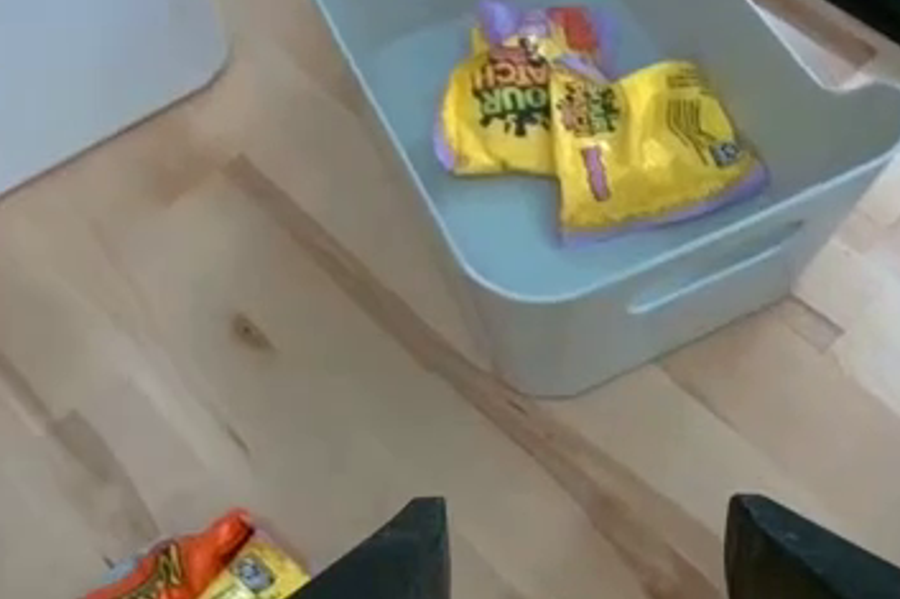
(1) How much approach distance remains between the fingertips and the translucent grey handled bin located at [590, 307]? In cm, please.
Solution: 11.8 centimeters or so.
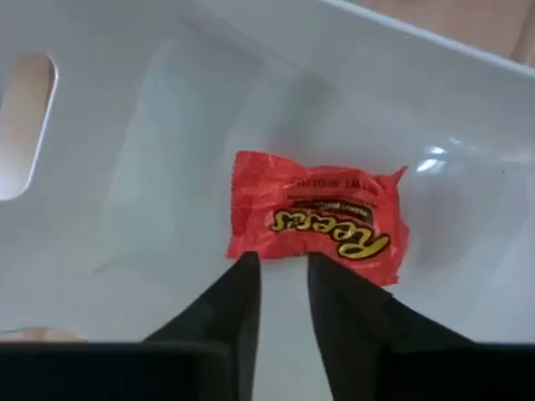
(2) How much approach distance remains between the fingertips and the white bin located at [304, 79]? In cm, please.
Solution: 7.1 centimeters or so.
